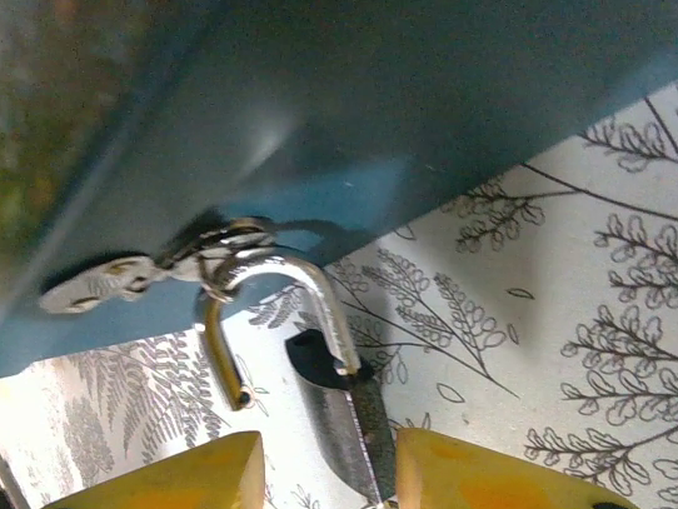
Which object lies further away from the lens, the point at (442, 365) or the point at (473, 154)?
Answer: Given the point at (442, 365) and the point at (473, 154), the farther one from the lens is the point at (442, 365).
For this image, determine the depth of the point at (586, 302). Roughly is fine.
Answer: Seen from the camera, the point at (586, 302) lies at a depth of 9 cm.
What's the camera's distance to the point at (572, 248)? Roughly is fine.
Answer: The z-distance from the camera to the point at (572, 248) is 9 cm.
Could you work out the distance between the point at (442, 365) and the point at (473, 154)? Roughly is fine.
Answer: The Euclidean distance from the point at (442, 365) to the point at (473, 154) measures 5 cm.
